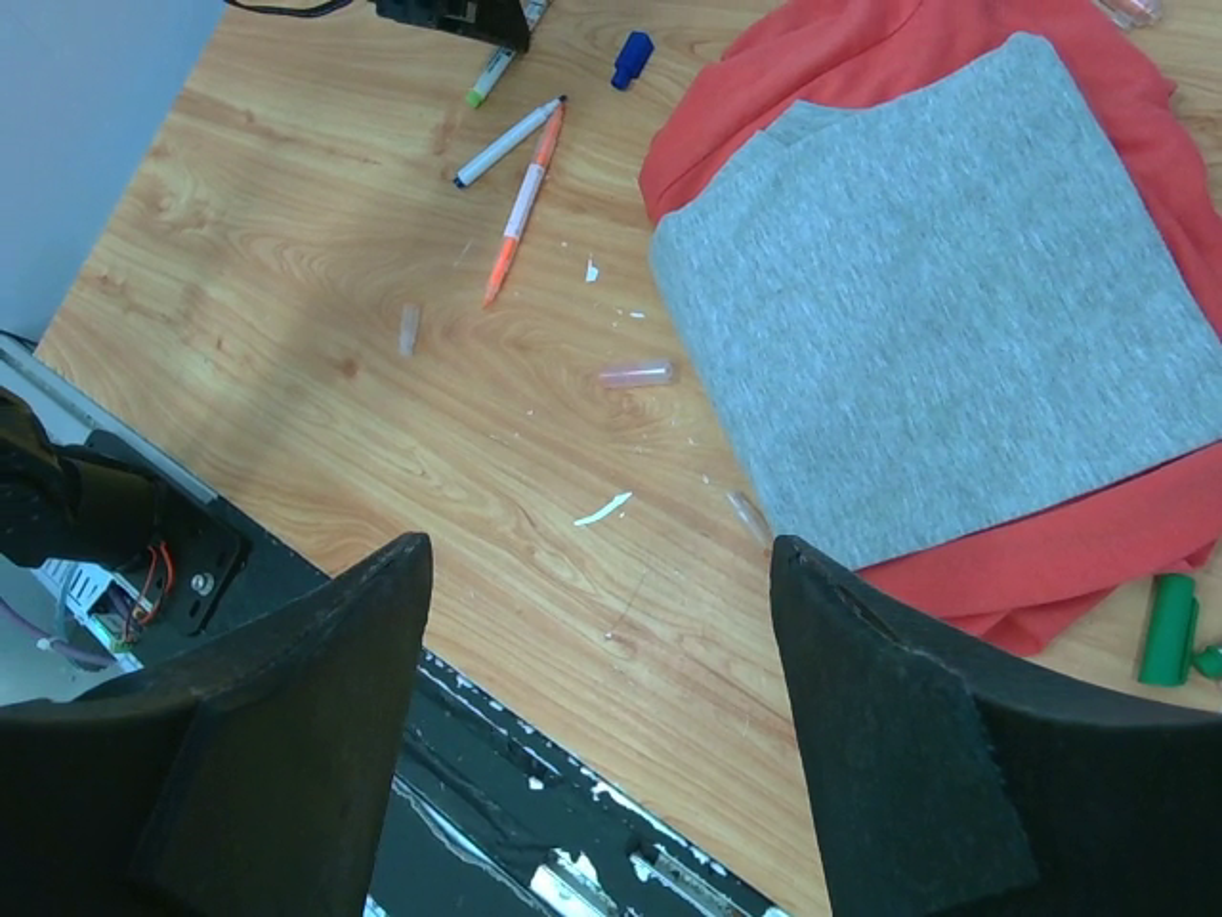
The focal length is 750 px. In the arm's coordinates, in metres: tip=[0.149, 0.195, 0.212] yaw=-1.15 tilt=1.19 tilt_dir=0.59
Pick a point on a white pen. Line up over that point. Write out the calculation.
White pen: at (537, 119)
Going straight down, the gripper lands at: (768, 621)
Gap right in the image ≈ -0.121 m
Gap up in the image ≈ 0.306 m
Image right, in the arm's axes = (cos(yaw), sin(yaw)) = (cos(-1.15), sin(-1.15)) = (0.408, -0.913)
Image up, in the arm's axes = (-sin(yaw), cos(yaw)) = (0.913, 0.408)
Move = gap right × image right + gap up × image up = -0.121 × (0.408, -0.913) + 0.306 × (0.913, 0.408) = (0.230, 0.235) m
Goal = tip + move = (0.149, 0.195) + (0.230, 0.235) = (0.379, 0.430) m
Distance to move = √(0.230² + 0.235²) = 0.329 m
Lined up before moving (within 0.02 m)? 0.329 ≥ 0.02, so no
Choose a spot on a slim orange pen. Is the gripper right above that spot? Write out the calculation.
Slim orange pen: at (531, 182)
Going straight down, the gripper lands at: (768, 621)
Gap right in the image ≈ -0.123 m
Gap up in the image ≈ 0.259 m
Image right, in the arm's axes = (cos(yaw), sin(yaw)) = (cos(-1.15), sin(-1.15)) = (0.408, -0.913)
Image up, in the arm's axes = (-sin(yaw), cos(yaw)) = (0.913, 0.408)
Move = gap right × image right + gap up × image up = -0.123 × (0.408, -0.913) + 0.259 × (0.913, 0.408) = (0.186, 0.218) m
Goal = tip + move = (0.149, 0.195) + (0.186, 0.218) = (0.335, 0.413) m
Distance to move = √(0.186² + 0.218²) = 0.287 m
Lined up (within 0.02 m)? 0.287 ≥ 0.02, so no
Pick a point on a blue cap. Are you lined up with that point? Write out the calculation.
Blue cap: at (634, 56)
Going straight down, the gripper lands at: (768, 621)
Gap right in the image ≈ -0.055 m
Gap up in the image ≈ 0.325 m
Image right, in the arm's axes = (cos(yaw), sin(yaw)) = (cos(-1.15), sin(-1.15)) = (0.408, -0.913)
Image up, in the arm's axes = (-sin(yaw), cos(yaw)) = (0.913, 0.408)
Move = gap right × image right + gap up × image up = -0.055 × (0.408, -0.913) + 0.325 × (0.913, 0.408) = (0.274, 0.183) m
Goal = tip + move = (0.149, 0.195) + (0.274, 0.183) = (0.423, 0.378) m
Distance to move = √(0.274² + 0.183²) = 0.329 m
Lined up (within 0.02 m)? 0.329 ≥ 0.02, so no
